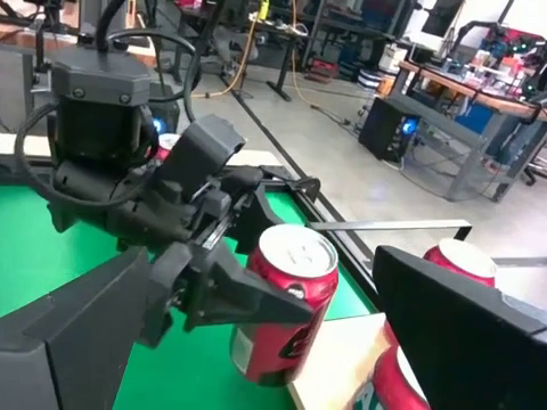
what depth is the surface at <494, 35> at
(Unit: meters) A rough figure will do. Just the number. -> 3.4
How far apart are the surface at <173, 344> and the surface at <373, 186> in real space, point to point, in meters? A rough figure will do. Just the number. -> 2.8
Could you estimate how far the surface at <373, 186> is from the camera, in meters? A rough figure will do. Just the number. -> 3.0
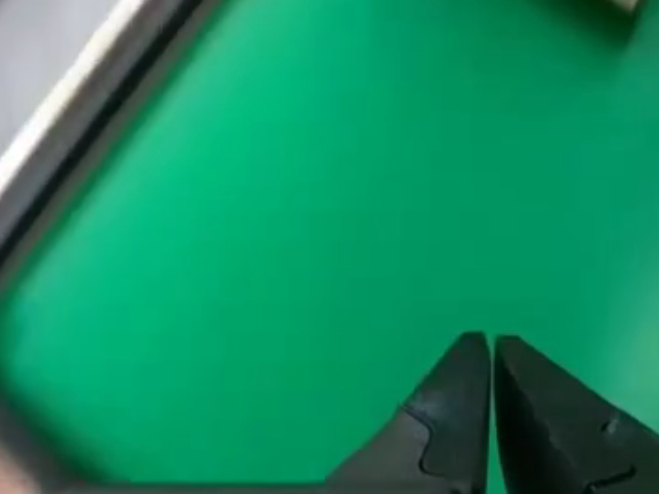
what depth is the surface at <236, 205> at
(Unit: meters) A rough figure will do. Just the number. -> 0.3
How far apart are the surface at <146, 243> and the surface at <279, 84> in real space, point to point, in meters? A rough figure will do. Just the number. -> 0.1
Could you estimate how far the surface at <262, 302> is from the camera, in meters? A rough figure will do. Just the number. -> 0.3
